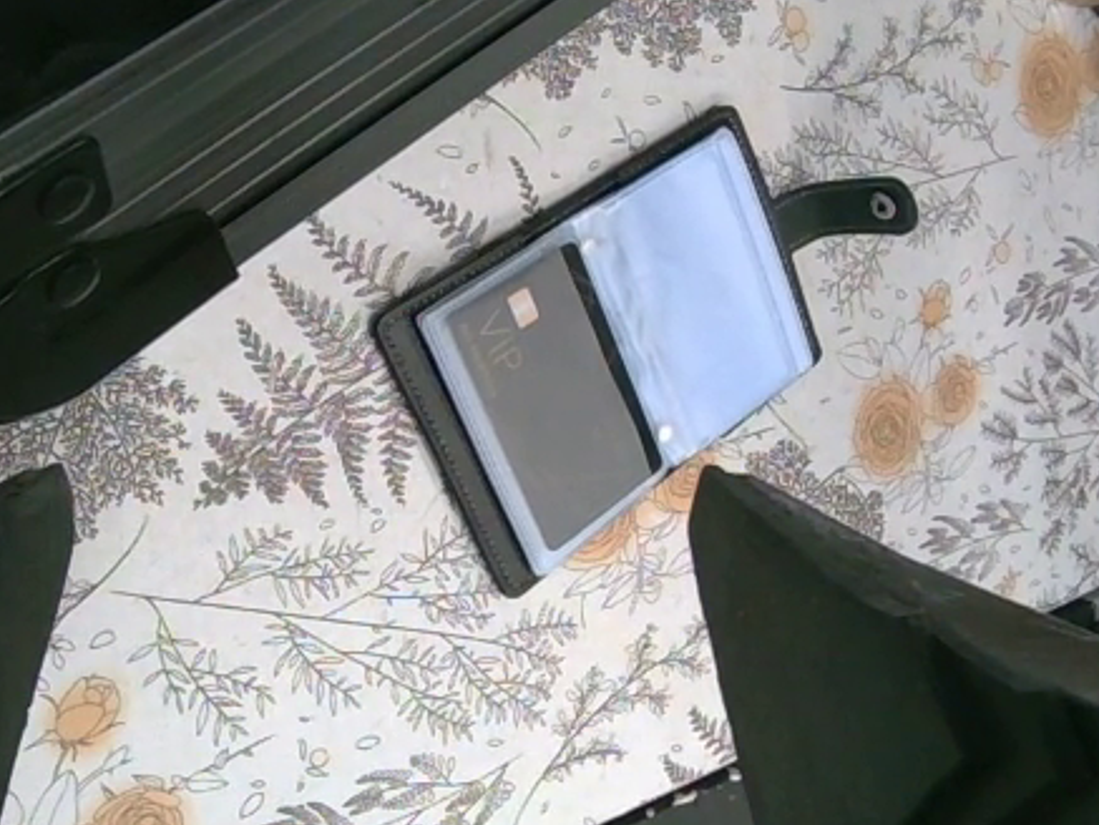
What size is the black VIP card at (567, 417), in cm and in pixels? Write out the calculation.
Real size ≈ 8.5 cm
Edges: (508, 279), (607, 511)
Size in pixels = sqrt((607 - 508)^2 + (511 - 279)^2) = 252 px
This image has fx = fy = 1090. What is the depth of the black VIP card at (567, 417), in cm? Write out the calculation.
Depth = focal length * real size / size in pixels = 1090 * 8.5 / 252 = 36.8 cm
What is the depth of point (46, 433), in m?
0.285
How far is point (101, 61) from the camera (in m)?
0.133
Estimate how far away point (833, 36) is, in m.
0.402
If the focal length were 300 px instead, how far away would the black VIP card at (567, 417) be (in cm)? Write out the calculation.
Depth = focal length * real size / size in pixels = 300 * 8.5 / 252 = 10.1 cm
